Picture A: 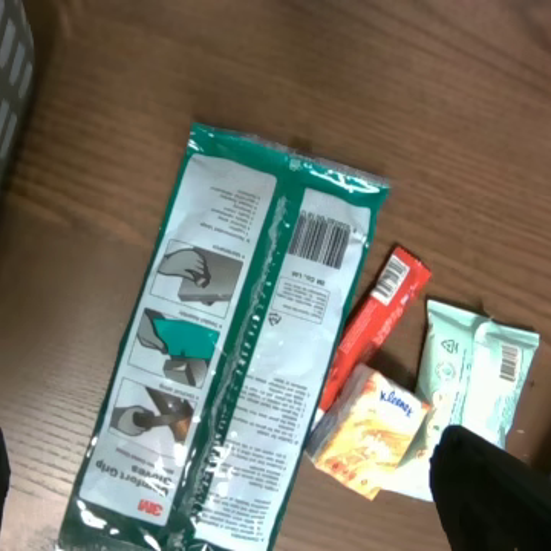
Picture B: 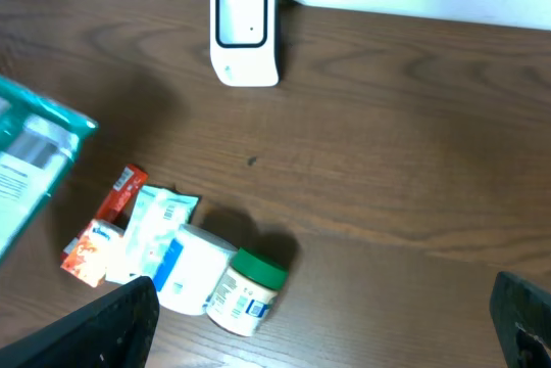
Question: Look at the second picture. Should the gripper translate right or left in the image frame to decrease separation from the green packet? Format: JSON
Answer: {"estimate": "left"}

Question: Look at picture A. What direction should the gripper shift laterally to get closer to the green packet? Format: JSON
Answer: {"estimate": "left"}

